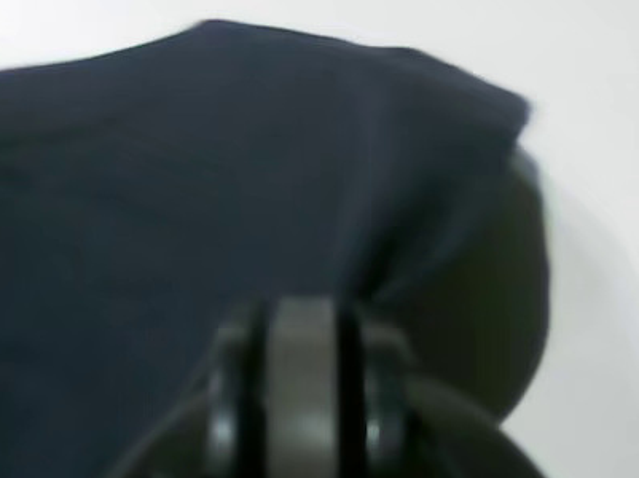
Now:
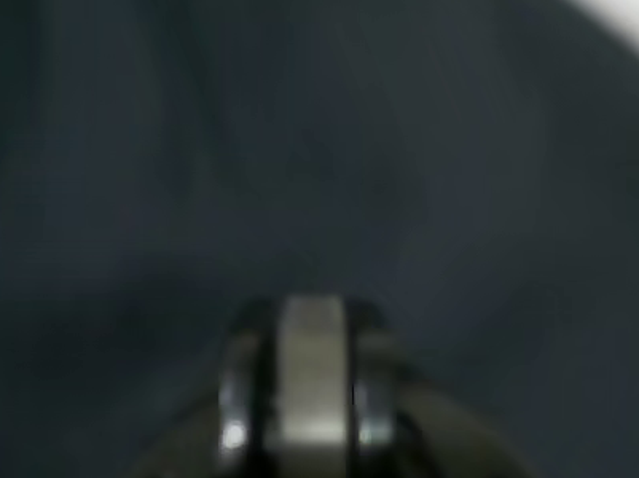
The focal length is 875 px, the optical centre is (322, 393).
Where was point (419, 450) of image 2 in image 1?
on the gripper
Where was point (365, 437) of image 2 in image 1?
on the gripper
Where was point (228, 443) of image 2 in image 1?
on the gripper
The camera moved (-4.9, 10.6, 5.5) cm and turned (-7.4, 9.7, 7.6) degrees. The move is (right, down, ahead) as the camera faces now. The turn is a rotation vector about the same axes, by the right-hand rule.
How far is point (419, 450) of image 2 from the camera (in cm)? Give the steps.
Match in image 1: it moves with the camera, so can't triangulate
Depth ~ 9.1 cm
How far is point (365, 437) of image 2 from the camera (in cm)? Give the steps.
Match in image 1: it moves with the camera, so can't triangulate
Depth ~ 9.6 cm
